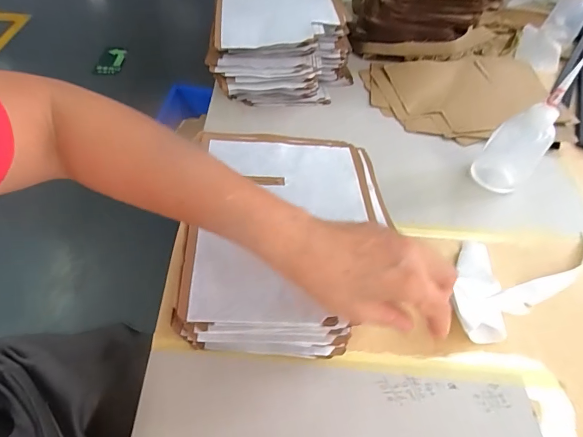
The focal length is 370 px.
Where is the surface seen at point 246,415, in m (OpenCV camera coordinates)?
(-0.042, 0.179, 0.331)

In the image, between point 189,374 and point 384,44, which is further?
point 384,44

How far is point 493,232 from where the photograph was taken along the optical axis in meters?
0.500

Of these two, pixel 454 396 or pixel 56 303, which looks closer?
pixel 454 396

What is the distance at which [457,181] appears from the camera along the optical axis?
55.3 centimetres

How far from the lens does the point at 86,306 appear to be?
71.2 cm

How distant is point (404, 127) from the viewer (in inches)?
24.21

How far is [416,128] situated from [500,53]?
0.931ft

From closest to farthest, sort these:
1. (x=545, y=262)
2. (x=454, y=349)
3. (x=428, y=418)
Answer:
(x=428, y=418), (x=454, y=349), (x=545, y=262)

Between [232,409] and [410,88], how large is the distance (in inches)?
22.90

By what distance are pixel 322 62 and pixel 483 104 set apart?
0.267 meters

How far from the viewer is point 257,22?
56.8 cm

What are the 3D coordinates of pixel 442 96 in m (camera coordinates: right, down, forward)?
(0.247, -0.204, 0.661)

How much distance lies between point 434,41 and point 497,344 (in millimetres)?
533

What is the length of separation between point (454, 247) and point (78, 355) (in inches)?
19.22

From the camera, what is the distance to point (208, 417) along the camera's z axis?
1.070 ft

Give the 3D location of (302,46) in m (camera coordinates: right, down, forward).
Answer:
(0.013, -0.248, 0.550)

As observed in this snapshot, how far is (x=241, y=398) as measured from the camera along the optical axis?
338 mm

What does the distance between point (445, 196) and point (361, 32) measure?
0.368 meters

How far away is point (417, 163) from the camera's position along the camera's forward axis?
1.874 feet

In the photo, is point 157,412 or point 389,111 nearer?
point 157,412

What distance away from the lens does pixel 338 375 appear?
14.38 inches

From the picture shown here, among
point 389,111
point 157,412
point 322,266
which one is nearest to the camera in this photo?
point 322,266
